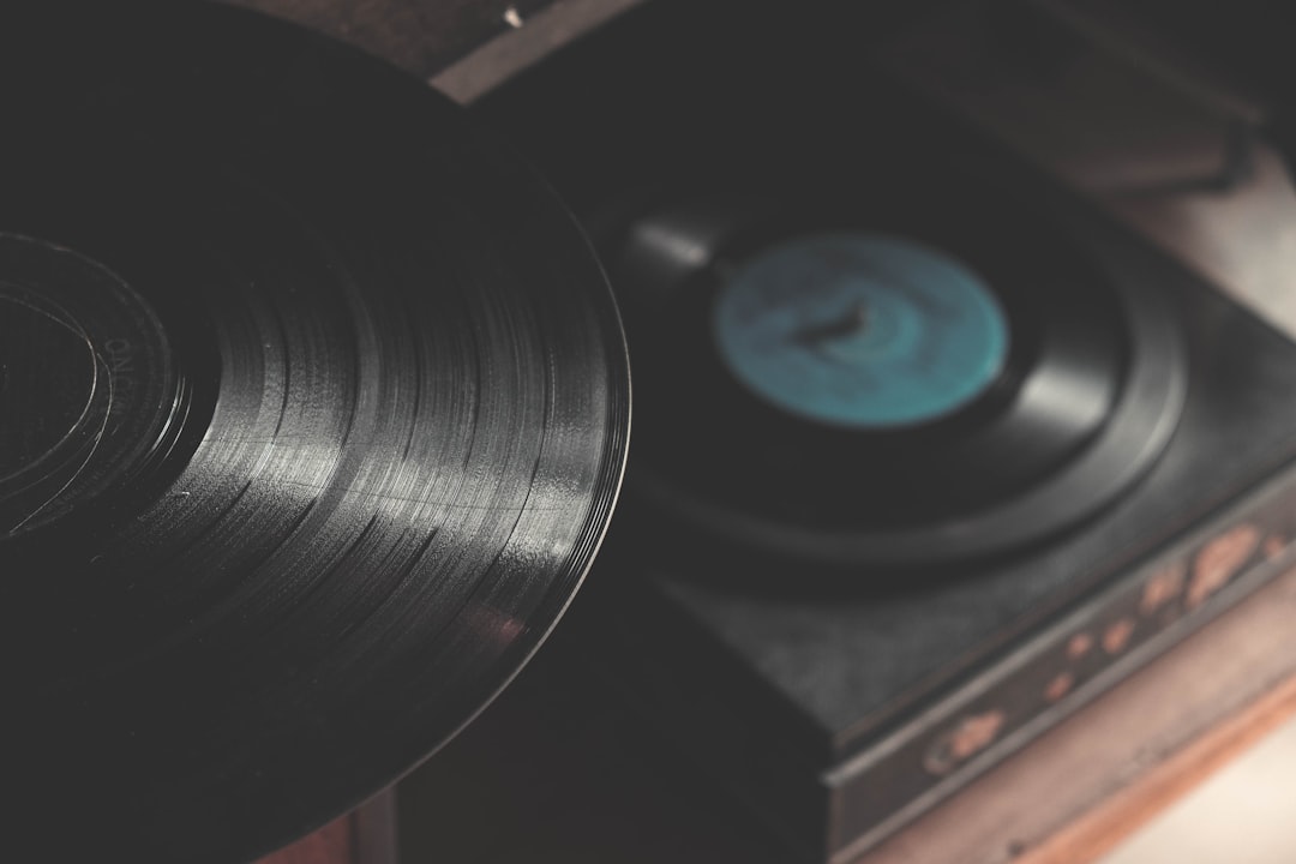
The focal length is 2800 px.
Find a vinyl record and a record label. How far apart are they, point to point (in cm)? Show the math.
Vinyl record: at (887, 372), depth ~ 85.2 cm
Record label: at (862, 330), depth ~ 86.1 cm
Difference in the image plane ~ 1.5 cm
Depth difference = 86.1 - 85.2 = 0.9 cm
Distance = sqrt(difference in the image plane**2 + depth difference**2) = sqrt(1.5**2 + 0.9**2) = 1.7 cm
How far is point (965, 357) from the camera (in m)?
0.86
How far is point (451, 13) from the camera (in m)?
0.70
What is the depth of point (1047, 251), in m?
0.88
